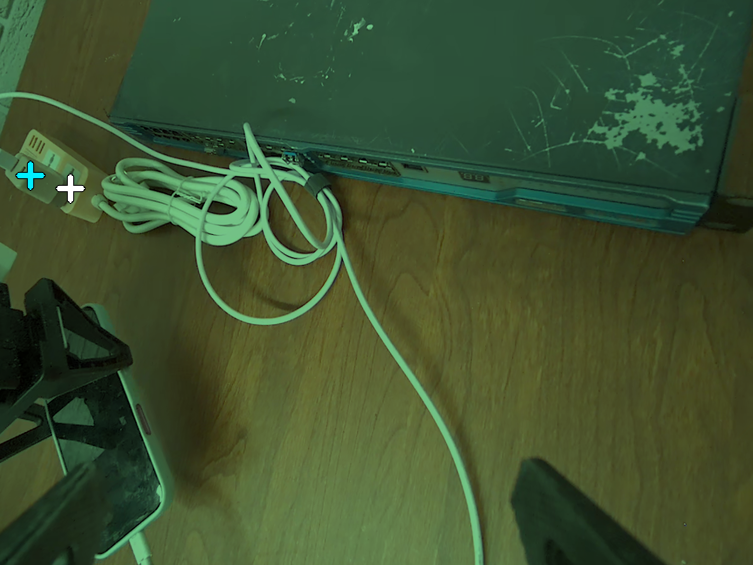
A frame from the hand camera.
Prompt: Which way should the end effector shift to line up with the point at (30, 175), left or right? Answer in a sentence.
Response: With respect to the fingers, the point at (30, 175) is located on the left.

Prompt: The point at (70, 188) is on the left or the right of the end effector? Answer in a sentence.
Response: In the photo, the point at (70, 188) is found to the left of the gripper.

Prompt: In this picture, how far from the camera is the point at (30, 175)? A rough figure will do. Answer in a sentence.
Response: Measured from the camera, the point at (30, 175) is 398 mm away.

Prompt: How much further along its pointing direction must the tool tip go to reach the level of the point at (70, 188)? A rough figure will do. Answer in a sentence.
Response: The point at (70, 188) lies ahead of the gripper tips, along the gripper axis, by 347 mm.

